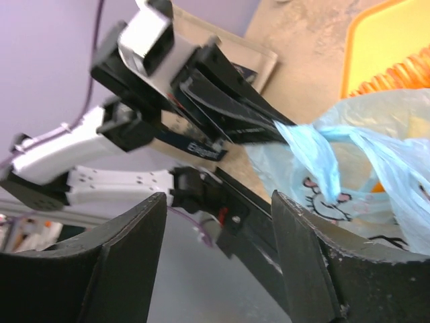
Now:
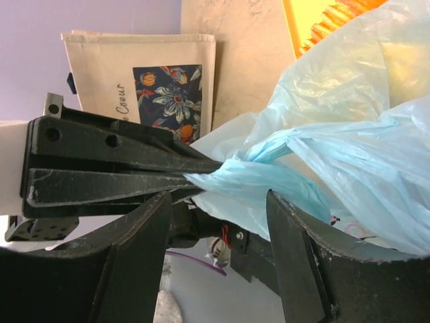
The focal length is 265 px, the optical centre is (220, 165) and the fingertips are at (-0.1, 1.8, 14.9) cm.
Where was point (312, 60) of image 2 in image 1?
[362, 102]
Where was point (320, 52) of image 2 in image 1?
[368, 99]
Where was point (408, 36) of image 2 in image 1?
[428, 115]
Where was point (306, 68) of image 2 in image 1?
[356, 104]
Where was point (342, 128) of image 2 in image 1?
[384, 138]
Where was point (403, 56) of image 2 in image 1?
[419, 125]
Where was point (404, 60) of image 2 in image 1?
[419, 128]
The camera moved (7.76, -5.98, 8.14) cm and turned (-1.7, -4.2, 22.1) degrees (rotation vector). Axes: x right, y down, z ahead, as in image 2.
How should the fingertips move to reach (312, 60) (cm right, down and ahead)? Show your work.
Match in image 1: (362, 102)
Lens distortion: small
With the camera's turn undone = (362, 102) rotated by (1.7, 4.2, -22.1) degrees = (351, 36)
Shift in x = 351 - 312 = 39 px
Pixels from centre = 351 - 220 = 131 px
Depth = (focal length * move right - pixels from centre * move ahead) / shift = (265 * 7.76 - 131 * 8.14) / 39 = (2056.4 - 1066.34) / 39 = 990.06 / 39 = 25.4 cm
Right of the camera = (x - centre x) * depth / focal length = (312 - 220) * 25.4 / 265 = 8.8 cm
Down from the camera = (y - centre y) * depth / focal length = (60 - 165) * 25.4 / 265 = -10.1 cm
From the fingertips = (right, down, depth) - fingertips = (8.8, -10.1, 25.4) - (-0.1, 1.8, 14.9) = (8.9, -11.9, 10.5) cm
Between the fingers? no
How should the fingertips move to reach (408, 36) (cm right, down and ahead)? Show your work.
Match in image 1: (428, 115)
Lens distortion: small, but the parallax is too slight for a reliable depth
Depth by eye ≈ 22.0 cm
Right of the camera ≈ 15.9 cm
Down from the camera ≈ -10.8 cm
From the fingertips = (right, down, depth) - fingertips = (15.9, -10.8, 22.0) - (-0.1, 1.8, 14.9) = (16.0, -12.6, 7.1) cm
Between the fingers? no
